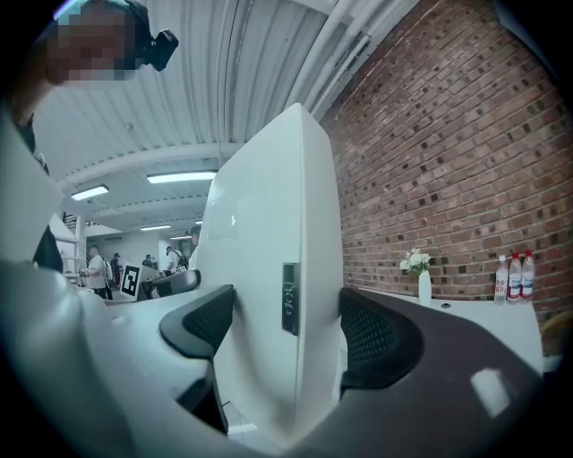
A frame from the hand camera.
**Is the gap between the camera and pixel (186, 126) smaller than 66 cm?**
Nope

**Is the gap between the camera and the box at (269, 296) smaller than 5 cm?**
Nope

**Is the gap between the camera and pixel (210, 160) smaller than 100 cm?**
Nope

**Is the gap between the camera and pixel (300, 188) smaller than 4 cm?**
Nope

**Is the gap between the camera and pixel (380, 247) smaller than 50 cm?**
Nope

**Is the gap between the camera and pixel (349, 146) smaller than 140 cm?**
Yep

